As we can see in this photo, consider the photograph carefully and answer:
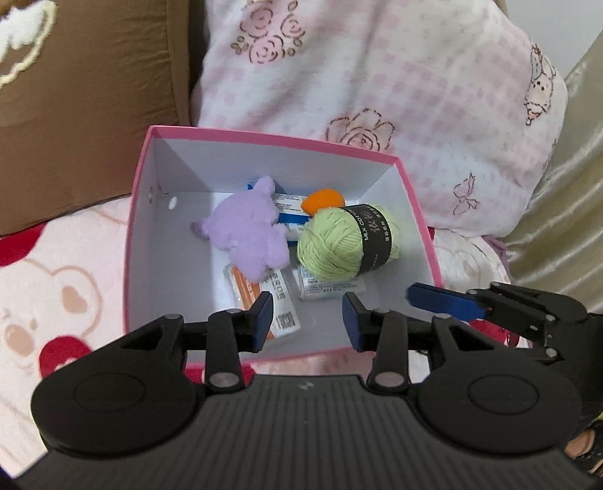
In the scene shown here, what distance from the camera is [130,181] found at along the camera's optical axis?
0.883ft

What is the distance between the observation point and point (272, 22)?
0.684 ft

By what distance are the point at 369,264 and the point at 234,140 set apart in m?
0.18

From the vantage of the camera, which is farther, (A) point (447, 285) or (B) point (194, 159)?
(A) point (447, 285)

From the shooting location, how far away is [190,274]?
278 millimetres

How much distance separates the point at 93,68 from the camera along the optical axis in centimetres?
16.1

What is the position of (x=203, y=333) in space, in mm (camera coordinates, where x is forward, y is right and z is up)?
(90, -35, -35)

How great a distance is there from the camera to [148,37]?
0.18m

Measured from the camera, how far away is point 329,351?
0.962 feet

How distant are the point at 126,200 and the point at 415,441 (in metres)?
0.34

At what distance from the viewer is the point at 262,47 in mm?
226

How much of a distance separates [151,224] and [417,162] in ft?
1.10

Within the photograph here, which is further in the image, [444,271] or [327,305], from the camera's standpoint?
[444,271]

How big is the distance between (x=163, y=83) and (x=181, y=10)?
8.0cm

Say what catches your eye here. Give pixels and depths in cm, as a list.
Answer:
- purple plush toy [247, 235]: 26.1 cm
- pink box [415, 212]: 29.6 cm
- green yarn ball [347, 243]: 26.2 cm

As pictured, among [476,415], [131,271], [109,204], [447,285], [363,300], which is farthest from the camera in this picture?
[447,285]

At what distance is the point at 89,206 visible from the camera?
0.847 feet

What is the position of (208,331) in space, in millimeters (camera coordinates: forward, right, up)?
(84, -31, -32)
